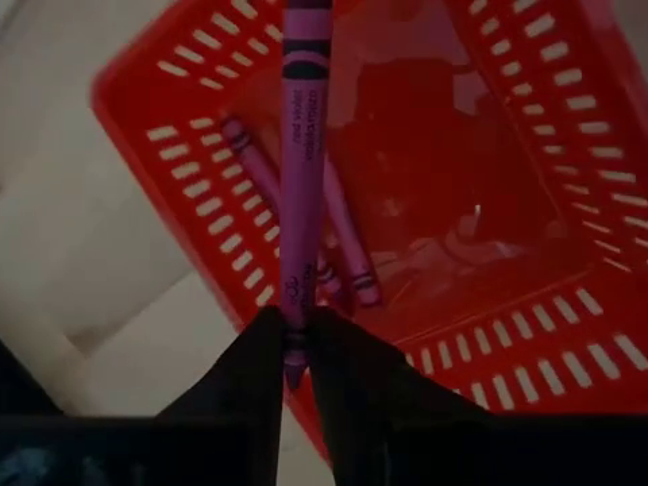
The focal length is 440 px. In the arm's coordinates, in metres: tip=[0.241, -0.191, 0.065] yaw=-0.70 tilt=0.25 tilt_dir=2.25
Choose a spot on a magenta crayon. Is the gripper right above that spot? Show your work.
Magenta crayon: pixel (361, 270)
Spot straight below the gripper: (330, 242)
Offset right in the image ~ 0.013 m
Offset up in the image ~ -0.010 m
Image right, in the arm's axes = (cos(yaw), sin(yaw)) = (cos(-0.70), sin(-0.70)) = (0.765, -0.644)
Image up, in the arm's axes = (-sin(yaw), cos(yaw)) = (0.644, 0.765)
Move = offset right * image right + offset up * image up = 0.013 * (0.765, -0.644) + (-0.010) * (0.644, 0.765) = (0.004, -0.016) m
Target = tip + move = (0.241, -0.191) + (0.004, -0.016) = (0.245, -0.207) m
Distance to move = sqrt(0.004**2 + (-0.016)**2) = 0.016 m
Lined up (within 0.02 m)? 0.016 < 0.02, so yes
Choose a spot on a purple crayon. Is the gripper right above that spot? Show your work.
Purple crayon: pixel (307, 24)
Spot straight below the gripper: (330, 242)
Offset right in the image ~ 0.003 m
Offset up in the image ~ 0.065 m
Image right, in the arm's axes = (cos(yaw), sin(yaw)) = (cos(-0.70), sin(-0.70)) = (0.765, -0.644)
Image up, in the arm's axes = (-sin(yaw), cos(yaw)) = (0.644, 0.765)
Move = offset right * image right + offset up * image up = 0.003 * (0.765, -0.644) + 0.065 * (0.644, 0.765) = (0.044, 0.048) m
Target = tip + move = (0.241, -0.191) + (0.044, 0.048) = (0.285, -0.143) m
Distance to move = sqrt(0.044**2 + 0.048**2) = 0.065 m
Lined up (within 0.02 m)? 0.065 >= 0.02, so no
